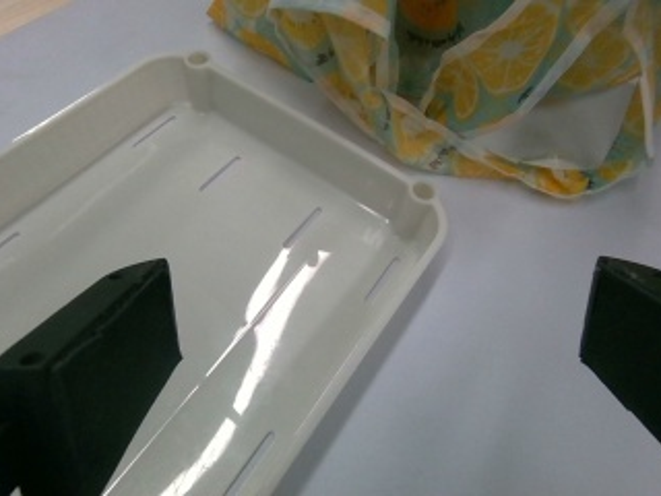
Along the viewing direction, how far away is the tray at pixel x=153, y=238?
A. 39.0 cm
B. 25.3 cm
B

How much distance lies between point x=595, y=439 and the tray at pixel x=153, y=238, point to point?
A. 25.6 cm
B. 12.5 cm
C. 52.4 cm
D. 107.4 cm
A

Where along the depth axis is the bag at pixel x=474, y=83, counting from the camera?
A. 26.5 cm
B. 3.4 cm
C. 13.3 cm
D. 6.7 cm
A

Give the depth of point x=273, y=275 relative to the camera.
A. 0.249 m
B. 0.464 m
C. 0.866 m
A

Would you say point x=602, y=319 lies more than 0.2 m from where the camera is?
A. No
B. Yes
A

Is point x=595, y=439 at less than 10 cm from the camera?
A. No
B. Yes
A

